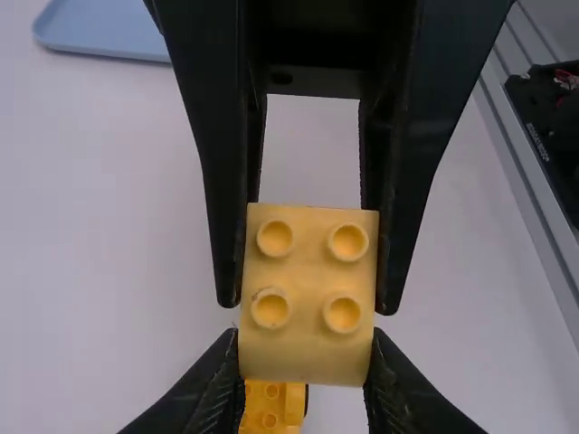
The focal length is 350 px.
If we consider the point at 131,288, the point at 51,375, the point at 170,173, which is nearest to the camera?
the point at 51,375

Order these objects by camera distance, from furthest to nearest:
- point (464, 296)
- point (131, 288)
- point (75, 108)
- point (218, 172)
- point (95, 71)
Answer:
point (95, 71), point (75, 108), point (464, 296), point (131, 288), point (218, 172)

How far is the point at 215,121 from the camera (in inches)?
2.83

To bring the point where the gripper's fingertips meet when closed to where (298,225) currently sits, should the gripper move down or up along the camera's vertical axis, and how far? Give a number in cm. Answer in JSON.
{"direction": "up", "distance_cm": 3.3}

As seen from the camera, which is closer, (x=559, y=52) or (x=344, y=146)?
(x=344, y=146)

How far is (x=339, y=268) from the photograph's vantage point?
8.4cm

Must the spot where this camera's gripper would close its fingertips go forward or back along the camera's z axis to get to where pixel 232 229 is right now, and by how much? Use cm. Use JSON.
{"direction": "back", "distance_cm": 1.7}

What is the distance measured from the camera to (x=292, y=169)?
34.1cm

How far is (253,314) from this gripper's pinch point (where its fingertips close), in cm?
2.1

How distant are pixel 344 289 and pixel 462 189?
317 mm

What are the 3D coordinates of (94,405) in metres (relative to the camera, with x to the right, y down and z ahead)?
(-0.126, 0.115, 0.217)

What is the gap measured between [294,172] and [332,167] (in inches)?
1.53

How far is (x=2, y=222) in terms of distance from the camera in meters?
0.274

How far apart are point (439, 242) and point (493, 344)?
0.301 feet

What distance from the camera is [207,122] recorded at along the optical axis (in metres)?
0.072

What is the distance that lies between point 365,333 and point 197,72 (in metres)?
0.068

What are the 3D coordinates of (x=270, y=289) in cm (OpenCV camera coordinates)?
(-0.6, 1.6, 8.2)

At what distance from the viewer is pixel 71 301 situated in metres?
0.249

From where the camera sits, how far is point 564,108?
325mm

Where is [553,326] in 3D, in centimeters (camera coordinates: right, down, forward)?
(20.9, 8.7, 28.5)

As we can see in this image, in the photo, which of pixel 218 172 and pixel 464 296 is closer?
pixel 218 172

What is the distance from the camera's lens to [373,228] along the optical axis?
0.085 m

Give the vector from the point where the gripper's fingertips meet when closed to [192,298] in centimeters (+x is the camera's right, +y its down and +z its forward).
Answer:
(-7.8, 2.4, 16.6)

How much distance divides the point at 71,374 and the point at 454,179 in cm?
36.4

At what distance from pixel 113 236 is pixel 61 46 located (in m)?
0.251

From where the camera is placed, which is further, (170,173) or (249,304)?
(170,173)

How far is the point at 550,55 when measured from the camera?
0.467 m
